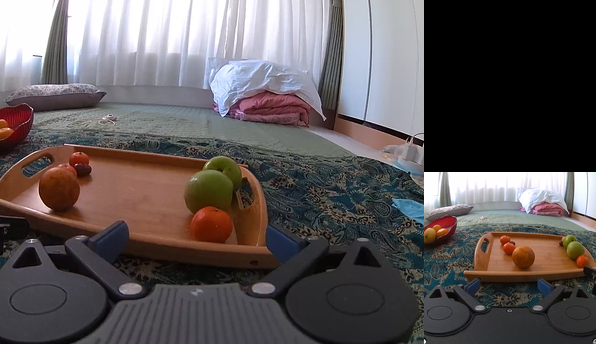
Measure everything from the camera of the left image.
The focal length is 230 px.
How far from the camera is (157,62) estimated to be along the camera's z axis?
1.543 meters

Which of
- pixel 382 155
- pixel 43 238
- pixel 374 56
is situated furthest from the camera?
pixel 374 56

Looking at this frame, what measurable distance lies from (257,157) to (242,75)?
3.043 feet

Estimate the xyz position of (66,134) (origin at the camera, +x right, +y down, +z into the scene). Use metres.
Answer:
(-0.429, -0.111, 0.567)

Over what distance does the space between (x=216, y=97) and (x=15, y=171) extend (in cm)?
131.7

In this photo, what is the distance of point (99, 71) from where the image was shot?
152.2 cm

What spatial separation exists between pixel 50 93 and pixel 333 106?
1.983 m

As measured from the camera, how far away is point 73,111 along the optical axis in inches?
42.72

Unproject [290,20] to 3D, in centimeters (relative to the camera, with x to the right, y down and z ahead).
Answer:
(63.7, -118.6, 143.4)

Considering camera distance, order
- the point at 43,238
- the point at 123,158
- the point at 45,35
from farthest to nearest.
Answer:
the point at 45,35 → the point at 123,158 → the point at 43,238

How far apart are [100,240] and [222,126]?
3.124ft

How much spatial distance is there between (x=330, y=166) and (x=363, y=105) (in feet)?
3.084

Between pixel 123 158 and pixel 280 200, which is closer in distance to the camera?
pixel 280 200

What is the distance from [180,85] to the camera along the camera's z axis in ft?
5.288

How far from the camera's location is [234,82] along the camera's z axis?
52.07 inches

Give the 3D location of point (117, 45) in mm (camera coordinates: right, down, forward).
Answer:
(-722, -988, 1460)

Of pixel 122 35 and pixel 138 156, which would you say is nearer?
pixel 138 156

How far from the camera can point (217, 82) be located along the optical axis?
1.484 m

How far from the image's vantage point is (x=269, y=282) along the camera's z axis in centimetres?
6.1

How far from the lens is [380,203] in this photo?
34.3 centimetres

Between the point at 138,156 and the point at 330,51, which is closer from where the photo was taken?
the point at 138,156

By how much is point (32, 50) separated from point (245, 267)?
193.4 centimetres

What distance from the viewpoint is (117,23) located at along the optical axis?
1387 millimetres
